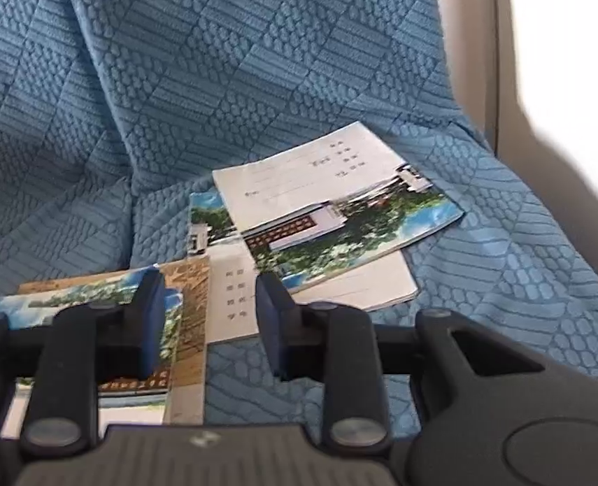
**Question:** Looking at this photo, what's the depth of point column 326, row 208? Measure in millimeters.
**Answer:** ~426 millimetres

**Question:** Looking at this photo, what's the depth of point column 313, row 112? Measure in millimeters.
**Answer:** ~487 millimetres

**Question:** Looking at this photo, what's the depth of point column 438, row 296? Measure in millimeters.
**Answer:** ~332 millimetres

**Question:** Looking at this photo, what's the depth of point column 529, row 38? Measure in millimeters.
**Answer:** ~452 millimetres

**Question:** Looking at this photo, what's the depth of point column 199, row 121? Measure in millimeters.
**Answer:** ~476 millimetres

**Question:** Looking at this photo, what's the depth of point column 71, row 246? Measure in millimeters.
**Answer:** ~455 millimetres

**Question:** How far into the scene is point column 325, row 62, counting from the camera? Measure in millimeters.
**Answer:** ~453 millimetres

